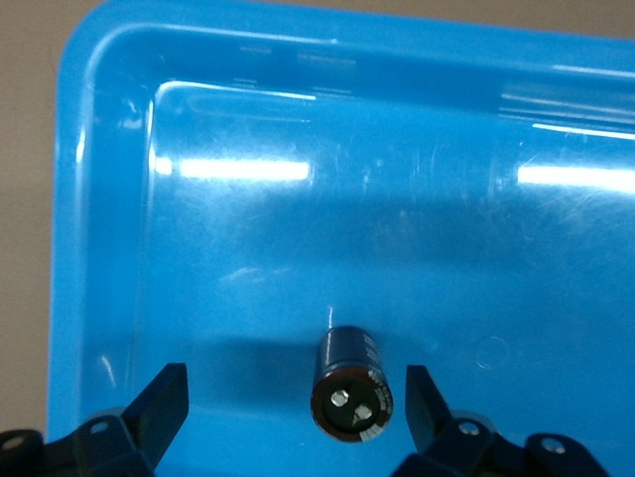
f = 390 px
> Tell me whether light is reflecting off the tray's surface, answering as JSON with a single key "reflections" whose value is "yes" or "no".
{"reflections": "yes"}
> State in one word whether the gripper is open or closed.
Open
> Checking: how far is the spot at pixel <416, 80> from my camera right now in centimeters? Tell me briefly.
Close to 15.7 centimeters.
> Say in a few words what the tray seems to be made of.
Shiny, smooth plastic
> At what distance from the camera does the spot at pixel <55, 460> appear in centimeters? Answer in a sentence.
It's about 10.0 centimeters away.
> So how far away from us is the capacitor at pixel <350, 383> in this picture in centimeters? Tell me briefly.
14.0 centimeters from the camera.
